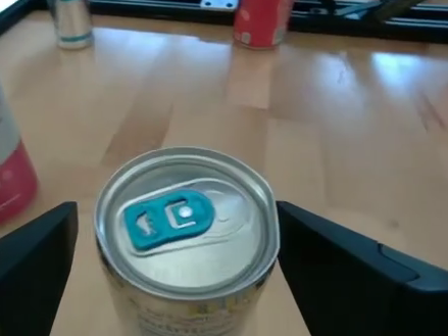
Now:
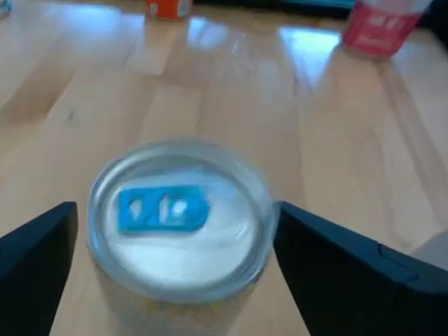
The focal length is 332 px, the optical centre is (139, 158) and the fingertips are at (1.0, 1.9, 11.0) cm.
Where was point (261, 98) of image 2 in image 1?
[387, 135]
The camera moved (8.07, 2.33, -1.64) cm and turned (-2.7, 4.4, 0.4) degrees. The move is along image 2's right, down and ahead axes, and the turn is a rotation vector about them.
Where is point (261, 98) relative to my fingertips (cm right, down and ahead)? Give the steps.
Match in image 1: (387, 135)
Lens distortion: small
Corrected for the turn = (387, 135) rotated by (2.7, -4.4, -0.4) degrees = (350, 119)
Parallax in x = 350 - 261 = 89 px
Pixels from centre = 350 - 139 = 211 px
Depth = (focal length × move right - pixels from centre × move ahead) / parallax = (332 × 8.07 - 211 × (-1.64)) / 89 = (2679.24 - (-346.04)) / 89 = 3025.28 / 89 = 34.0 cm
Right of the camera = (x - centre x) × depth / focal length = (261 - 139) × 34.0 / 332 = 12.5 cm
Down from the camera = (y - centre y) × depth / focal length = (98 - 158) × 34.0 / 332 = -6.1 cm
From the fingertips = (right, down, depth) - fingertips = (12.5, -6.1, 34.0) - (1.0, 1.9, 11.0) = (11.5, -8.0, 23.0) cm
Would the fingertips close on that exact spot? no
